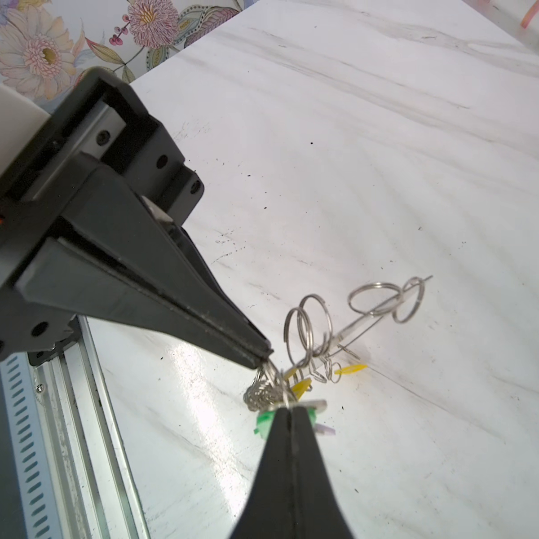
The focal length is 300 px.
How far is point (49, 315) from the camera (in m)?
0.117
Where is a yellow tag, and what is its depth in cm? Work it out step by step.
Position in the image: (358, 367)
Endpoints: (333, 372), (367, 366)
Span in pixels = √((367 - 333)² + (372 - 366)²) = 35 px
True span ≈ 3.8 cm
Distance from the camera = focal length × true span / span in pixels = 300 × 3.8 / 35 = 32.6 cm
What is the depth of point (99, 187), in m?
0.097
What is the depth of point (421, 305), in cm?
34.0
